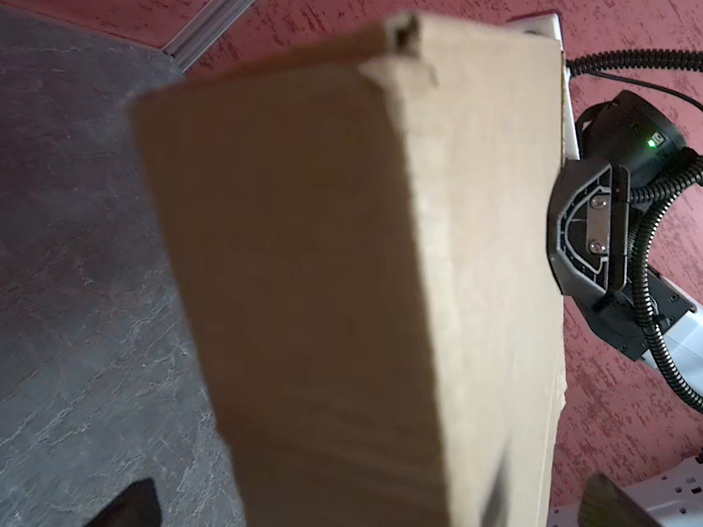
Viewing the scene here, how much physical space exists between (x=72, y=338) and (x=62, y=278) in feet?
0.163

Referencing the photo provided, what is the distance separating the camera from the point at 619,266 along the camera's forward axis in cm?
24.3

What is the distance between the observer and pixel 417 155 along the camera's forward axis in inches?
1.72

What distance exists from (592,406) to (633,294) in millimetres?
515

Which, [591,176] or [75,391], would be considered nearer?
[591,176]

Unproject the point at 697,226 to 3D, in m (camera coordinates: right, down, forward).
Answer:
(0.515, -0.052, 0.649)

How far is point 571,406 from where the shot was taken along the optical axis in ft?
2.435

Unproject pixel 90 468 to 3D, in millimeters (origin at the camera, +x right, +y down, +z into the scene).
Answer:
(-176, 129, 318)

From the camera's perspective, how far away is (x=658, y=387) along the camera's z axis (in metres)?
0.705

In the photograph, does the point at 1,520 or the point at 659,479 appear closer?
the point at 1,520

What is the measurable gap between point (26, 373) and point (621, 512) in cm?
35.4

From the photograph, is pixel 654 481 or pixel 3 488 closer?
pixel 3 488

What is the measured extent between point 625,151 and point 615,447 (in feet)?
2.058

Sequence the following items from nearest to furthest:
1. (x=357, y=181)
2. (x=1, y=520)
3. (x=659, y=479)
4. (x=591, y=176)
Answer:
(x=357, y=181)
(x=591, y=176)
(x=1, y=520)
(x=659, y=479)

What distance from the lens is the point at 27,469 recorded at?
28.8 centimetres

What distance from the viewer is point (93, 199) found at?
1.435ft

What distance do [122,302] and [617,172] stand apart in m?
0.393

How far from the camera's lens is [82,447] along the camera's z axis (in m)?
0.320

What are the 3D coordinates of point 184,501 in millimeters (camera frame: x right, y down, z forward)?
(-128, 172, 362)

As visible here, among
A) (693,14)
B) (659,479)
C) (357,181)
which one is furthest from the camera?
(693,14)

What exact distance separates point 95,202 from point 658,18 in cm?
74.3

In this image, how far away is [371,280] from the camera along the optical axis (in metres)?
0.051

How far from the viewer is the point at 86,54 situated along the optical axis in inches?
21.19
